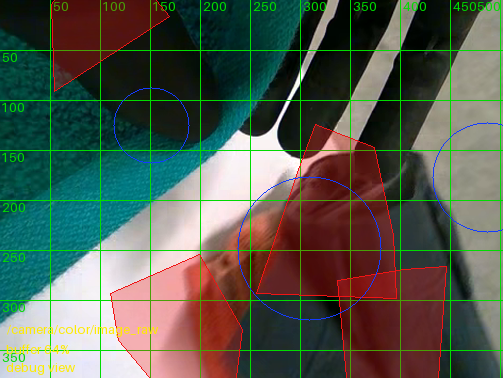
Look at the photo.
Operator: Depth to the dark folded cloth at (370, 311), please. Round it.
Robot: ~17 centimeters
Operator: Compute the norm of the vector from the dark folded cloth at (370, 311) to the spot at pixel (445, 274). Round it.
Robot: ~4 centimeters
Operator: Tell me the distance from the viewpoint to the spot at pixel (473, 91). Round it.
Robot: ~52 centimeters
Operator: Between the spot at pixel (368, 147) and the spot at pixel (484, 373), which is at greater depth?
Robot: the spot at pixel (484, 373)
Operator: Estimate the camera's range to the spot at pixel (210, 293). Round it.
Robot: ~23 centimeters
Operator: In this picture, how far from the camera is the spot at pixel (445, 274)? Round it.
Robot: ~18 centimeters
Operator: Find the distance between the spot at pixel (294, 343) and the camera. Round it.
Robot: ~17 centimeters
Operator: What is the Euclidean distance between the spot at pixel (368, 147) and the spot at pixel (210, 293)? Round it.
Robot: ~13 centimeters
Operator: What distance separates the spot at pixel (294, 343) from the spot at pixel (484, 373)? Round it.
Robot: ~8 centimeters
